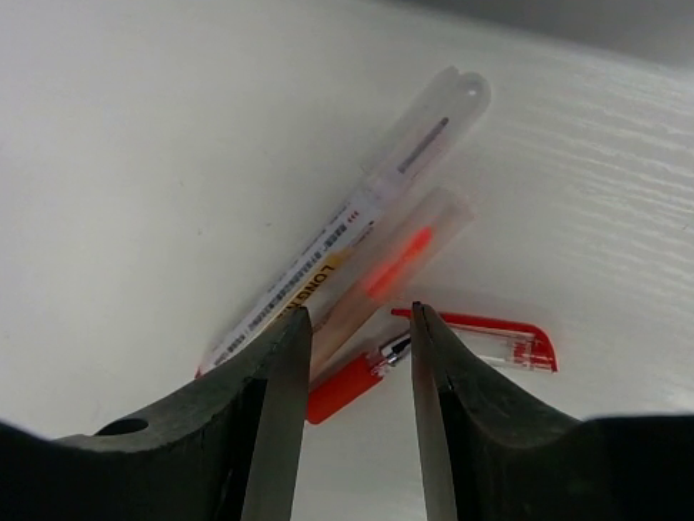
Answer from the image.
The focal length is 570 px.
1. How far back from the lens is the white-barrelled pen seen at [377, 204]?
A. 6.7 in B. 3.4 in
A
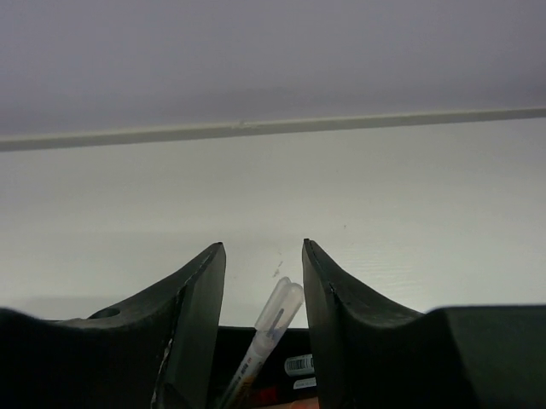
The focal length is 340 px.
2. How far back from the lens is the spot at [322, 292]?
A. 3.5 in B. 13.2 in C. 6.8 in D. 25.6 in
A
